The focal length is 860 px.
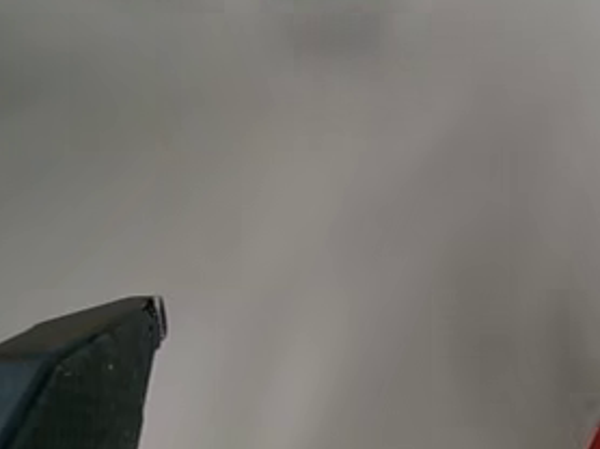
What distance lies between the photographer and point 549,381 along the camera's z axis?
210 mm

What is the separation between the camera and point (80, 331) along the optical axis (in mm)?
85

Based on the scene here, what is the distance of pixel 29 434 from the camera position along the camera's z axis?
70 millimetres

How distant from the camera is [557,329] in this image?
22.2 centimetres
